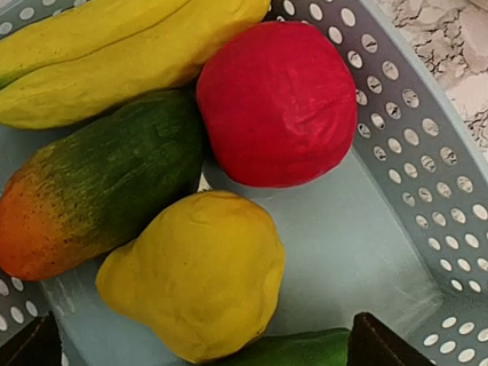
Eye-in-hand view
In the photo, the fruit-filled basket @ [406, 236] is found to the right of the gripper.
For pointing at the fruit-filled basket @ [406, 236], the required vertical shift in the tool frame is down.
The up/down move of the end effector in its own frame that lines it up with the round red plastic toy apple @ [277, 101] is 40 mm up.
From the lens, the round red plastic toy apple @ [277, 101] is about 145 mm away.
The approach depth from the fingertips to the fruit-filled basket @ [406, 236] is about 95 mm.
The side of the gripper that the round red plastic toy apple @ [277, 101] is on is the right.
